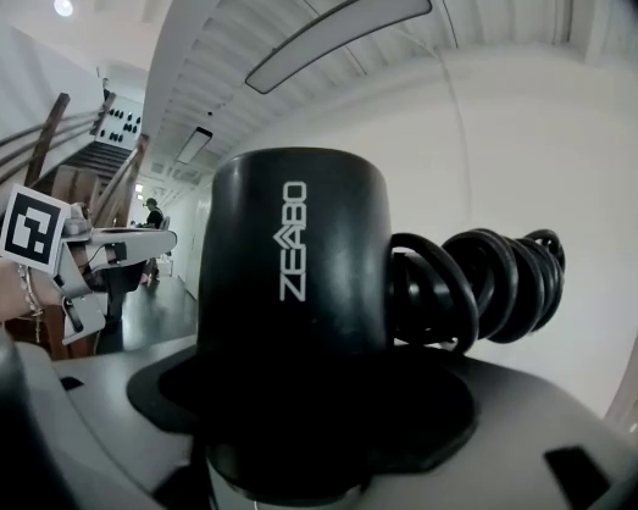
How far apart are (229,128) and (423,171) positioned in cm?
241.6

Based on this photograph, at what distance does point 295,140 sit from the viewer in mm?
1541

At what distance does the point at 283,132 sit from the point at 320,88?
22.75 inches

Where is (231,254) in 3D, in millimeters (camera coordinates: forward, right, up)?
(86, -44, 0)

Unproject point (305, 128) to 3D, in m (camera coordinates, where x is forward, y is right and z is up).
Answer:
(1.476, -0.102, 1.153)

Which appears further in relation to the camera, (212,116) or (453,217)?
(212,116)

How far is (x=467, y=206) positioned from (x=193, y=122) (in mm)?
2984

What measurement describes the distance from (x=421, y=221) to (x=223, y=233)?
97.9 centimetres

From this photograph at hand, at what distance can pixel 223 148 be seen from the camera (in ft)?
8.165

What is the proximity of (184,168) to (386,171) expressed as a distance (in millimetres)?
3908

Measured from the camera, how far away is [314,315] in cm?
8.2

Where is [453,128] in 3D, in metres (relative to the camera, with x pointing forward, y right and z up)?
(0.764, 0.739, 0.662)

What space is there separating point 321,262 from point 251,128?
8.712 ft

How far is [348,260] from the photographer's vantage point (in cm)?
9.1

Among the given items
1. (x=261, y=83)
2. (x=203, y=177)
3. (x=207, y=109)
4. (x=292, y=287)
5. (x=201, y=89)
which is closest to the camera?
(x=292, y=287)

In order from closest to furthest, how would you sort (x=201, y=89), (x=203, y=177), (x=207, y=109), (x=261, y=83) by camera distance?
1. (x=261, y=83)
2. (x=201, y=89)
3. (x=207, y=109)
4. (x=203, y=177)

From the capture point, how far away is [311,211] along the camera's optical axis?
3.50 inches

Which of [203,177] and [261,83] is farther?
[203,177]

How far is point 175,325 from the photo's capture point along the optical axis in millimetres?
1871

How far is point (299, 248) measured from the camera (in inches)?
3.38

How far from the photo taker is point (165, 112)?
143.7 centimetres

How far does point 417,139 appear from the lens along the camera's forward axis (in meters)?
0.889

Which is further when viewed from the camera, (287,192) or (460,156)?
(460,156)
